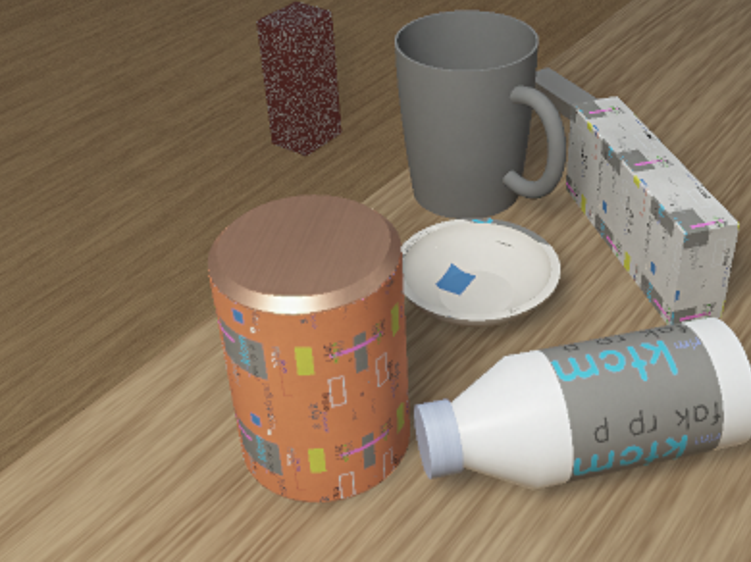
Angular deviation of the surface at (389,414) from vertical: 0°
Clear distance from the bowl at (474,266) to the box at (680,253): 42 millimeters
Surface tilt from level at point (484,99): 88°
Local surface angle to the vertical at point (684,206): 90°
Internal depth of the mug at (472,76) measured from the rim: 96 millimeters
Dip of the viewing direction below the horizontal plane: 38°
